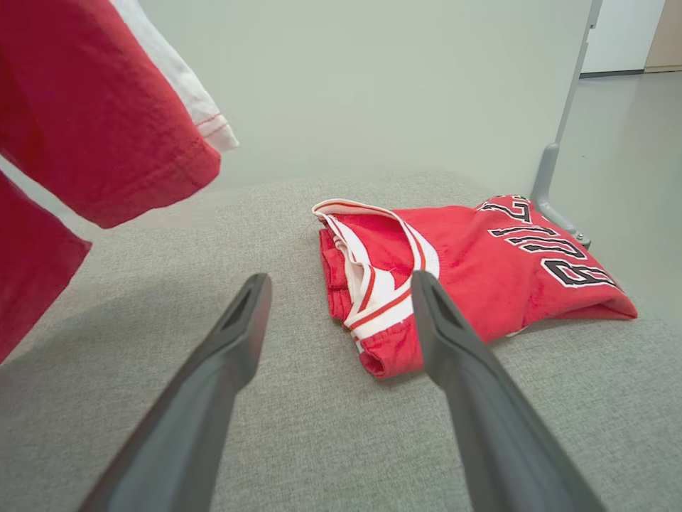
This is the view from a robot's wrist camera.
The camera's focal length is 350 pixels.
What's the 3D distance the spot at [12, 397] to the spot at [426, 286]?
[a] 46.1 centimeters
[b] 25.4 centimeters
[b] 25.4 centimeters

Estimate the true distance between the spot at [129, 347] and the cushion located at [335, 427].
[a] 14.6 centimeters
[b] 59.1 centimeters
[c] 29.4 centimeters
[d] 119.0 centimeters
[a] 14.6 centimeters

Estimate depth: the spot at [300, 424].
[a] 18.8 centimeters
[b] 11.4 centimeters
[a] 18.8 centimeters

The spot at [504, 254] is further than the cushion located at [335, 427] by how much?
[a] 11.8 centimeters
[b] 7.3 centimeters
[b] 7.3 centimeters

From where this photo was taken, how far away is the spot at [573, 337]?
[a] 23.3 centimeters
[b] 15.9 centimeters
[c] 10.9 centimeters
[a] 23.3 centimeters

Estimate how far from the lens the spot at [389, 129] is.
[a] 161.7 centimeters
[b] 79.1 centimeters
[c] 38.7 centimeters
[d] 330.5 centimeters
[b] 79.1 centimeters

What is the true 3D distance from the spot at [504, 254] to the spot at [389, 129]?
[a] 130.8 centimeters
[b] 60.2 centimeters
[b] 60.2 centimeters

What distance separates the spot at [12, 397] from the camera?
[a] 9.5 centimeters
[b] 40.4 centimeters
[c] 19.6 centimeters
[c] 19.6 centimeters

